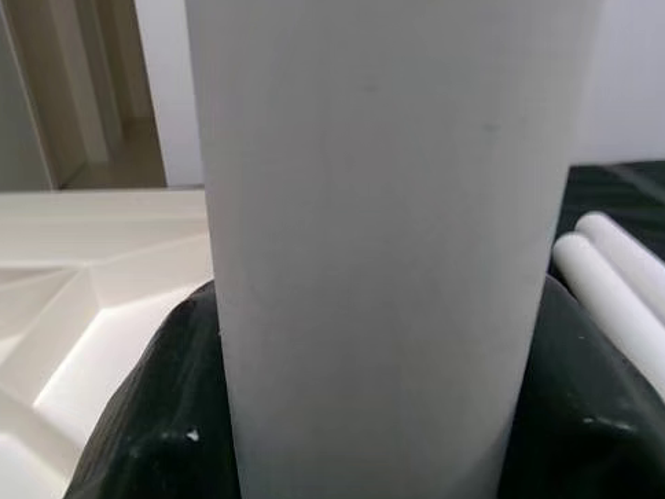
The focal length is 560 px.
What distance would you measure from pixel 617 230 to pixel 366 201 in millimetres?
400

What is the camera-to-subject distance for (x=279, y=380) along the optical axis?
0.056 meters

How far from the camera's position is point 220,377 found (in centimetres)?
6.3

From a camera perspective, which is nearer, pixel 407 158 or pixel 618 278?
pixel 407 158

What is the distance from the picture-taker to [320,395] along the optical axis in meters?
0.056

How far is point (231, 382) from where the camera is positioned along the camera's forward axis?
0.061 m

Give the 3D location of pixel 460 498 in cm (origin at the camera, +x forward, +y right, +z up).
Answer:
(6.2, 1.4, -2.7)

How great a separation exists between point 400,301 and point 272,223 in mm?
14

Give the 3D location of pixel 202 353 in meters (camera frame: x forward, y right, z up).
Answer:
(0.064, -0.015, -0.012)

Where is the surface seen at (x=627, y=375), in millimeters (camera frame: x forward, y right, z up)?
(58, 30, -13)

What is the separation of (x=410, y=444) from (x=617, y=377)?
22mm

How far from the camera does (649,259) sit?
36.1 centimetres

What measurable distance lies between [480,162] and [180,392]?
3.8 cm

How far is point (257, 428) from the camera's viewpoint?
60 millimetres

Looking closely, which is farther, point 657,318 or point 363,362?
point 657,318

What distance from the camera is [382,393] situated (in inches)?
2.17

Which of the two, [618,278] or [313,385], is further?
[618,278]

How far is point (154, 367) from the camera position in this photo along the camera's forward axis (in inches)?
2.43

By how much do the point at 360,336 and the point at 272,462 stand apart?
1.9cm

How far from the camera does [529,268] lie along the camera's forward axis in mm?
55

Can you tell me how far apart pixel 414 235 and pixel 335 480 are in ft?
0.092
